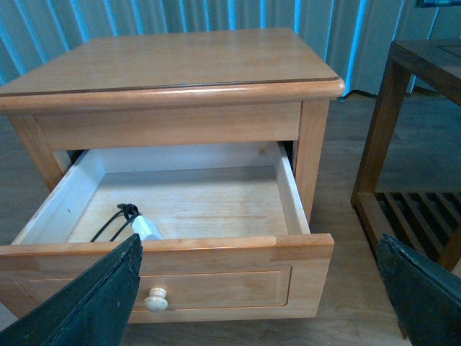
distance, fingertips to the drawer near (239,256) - 0.190 m
